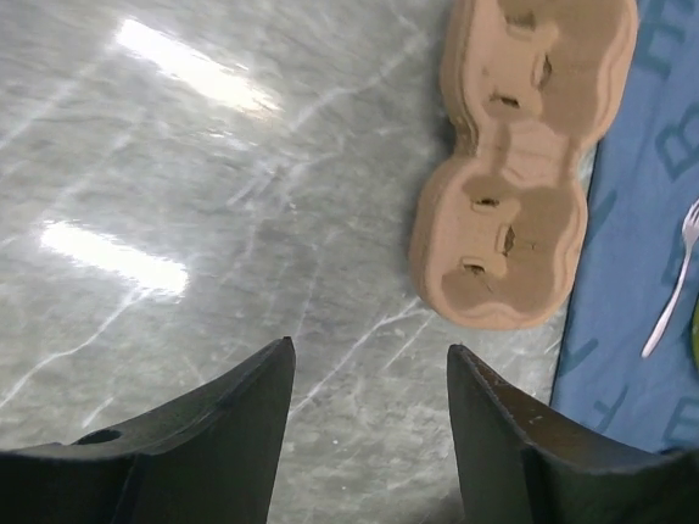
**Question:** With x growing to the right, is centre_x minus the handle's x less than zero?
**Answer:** yes

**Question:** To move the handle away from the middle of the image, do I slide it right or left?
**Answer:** right

